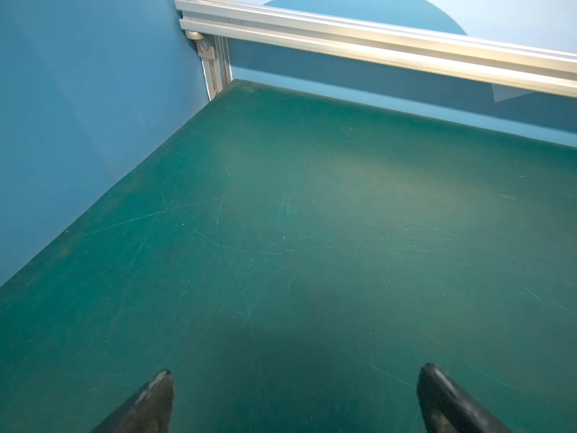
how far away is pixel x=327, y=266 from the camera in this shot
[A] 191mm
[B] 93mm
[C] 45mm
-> [A]
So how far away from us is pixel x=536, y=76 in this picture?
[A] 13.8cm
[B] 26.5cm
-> [B]
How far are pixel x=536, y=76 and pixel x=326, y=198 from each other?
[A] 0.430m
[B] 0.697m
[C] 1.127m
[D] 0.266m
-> [D]
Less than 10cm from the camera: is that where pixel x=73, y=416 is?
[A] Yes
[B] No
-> [B]
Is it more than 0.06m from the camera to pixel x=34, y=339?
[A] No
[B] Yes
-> [B]
